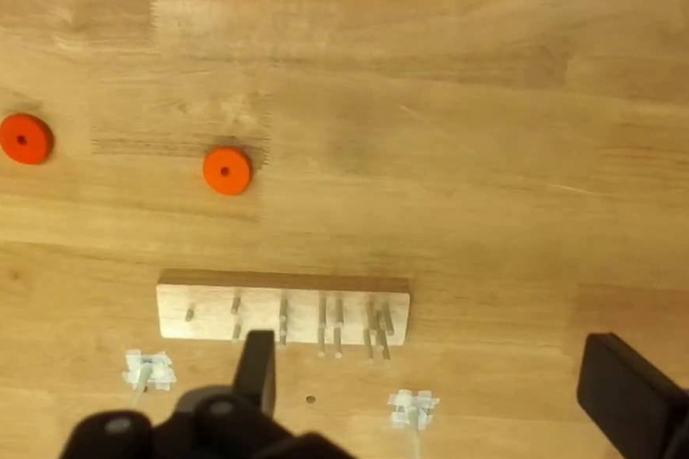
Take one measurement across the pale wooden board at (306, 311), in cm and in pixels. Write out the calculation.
Real size ≈ 21.4 cm
Edges: (157, 306), (407, 316)
Size in the image = √((407 - 157)² + (316 - 306)²) = 250 px
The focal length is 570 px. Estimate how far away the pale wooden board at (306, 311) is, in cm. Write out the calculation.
Depth = focal length · real size / size in the image = 570 · 21.4 / 250 = 48.8 cm
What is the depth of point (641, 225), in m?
0.477
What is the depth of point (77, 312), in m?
0.505
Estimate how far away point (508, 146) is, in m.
0.445
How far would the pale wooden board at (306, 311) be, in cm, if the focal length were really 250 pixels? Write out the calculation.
Depth = focal length · real size / size in the image = 250 · 21.4 / 250 = 21.4 cm
